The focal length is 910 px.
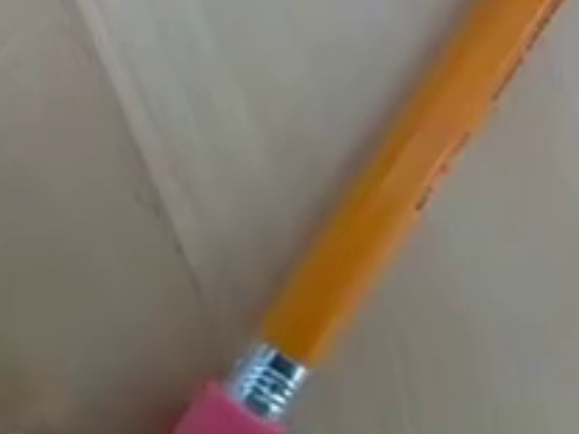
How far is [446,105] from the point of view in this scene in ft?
0.32

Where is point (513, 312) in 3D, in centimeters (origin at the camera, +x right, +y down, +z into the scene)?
(2.3, 1.1, 10.6)

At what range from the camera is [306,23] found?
98 millimetres

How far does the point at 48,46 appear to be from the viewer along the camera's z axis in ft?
0.30

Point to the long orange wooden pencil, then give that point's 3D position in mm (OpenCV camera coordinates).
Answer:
(446, 113), at (15, -10, 98)

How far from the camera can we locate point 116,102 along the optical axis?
0.09 m

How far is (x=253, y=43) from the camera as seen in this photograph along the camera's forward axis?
0.318 feet

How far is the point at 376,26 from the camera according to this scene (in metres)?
0.10

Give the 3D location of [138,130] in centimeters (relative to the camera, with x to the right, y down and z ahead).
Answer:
(-1.6, -0.9, 9.4)

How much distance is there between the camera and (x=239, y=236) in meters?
0.10

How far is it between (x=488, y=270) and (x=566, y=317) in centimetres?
1.0

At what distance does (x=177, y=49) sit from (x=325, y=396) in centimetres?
4.0

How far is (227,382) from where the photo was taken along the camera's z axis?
0.10 metres

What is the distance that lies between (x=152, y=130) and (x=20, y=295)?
0.02m

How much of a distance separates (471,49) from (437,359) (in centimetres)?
3.2
